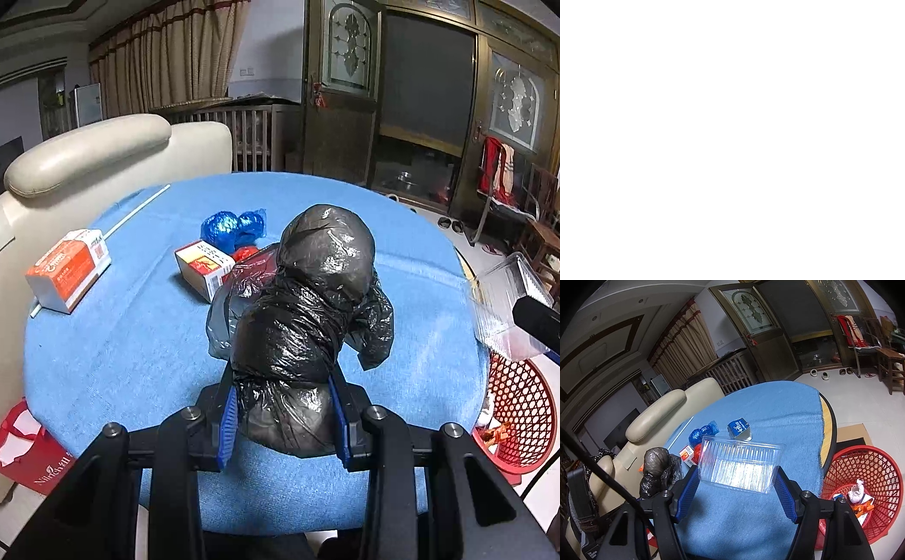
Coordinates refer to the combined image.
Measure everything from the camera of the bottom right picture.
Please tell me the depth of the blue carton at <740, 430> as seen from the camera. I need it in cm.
roughly 38.4 centimetres
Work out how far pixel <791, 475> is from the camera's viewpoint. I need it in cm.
roughly 23.3 centimetres
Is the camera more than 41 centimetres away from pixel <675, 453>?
yes
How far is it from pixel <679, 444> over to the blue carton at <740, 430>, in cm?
roughly 41.0 centimetres
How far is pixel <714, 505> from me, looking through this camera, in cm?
roughly 26.0 centimetres
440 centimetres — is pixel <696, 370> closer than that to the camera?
yes
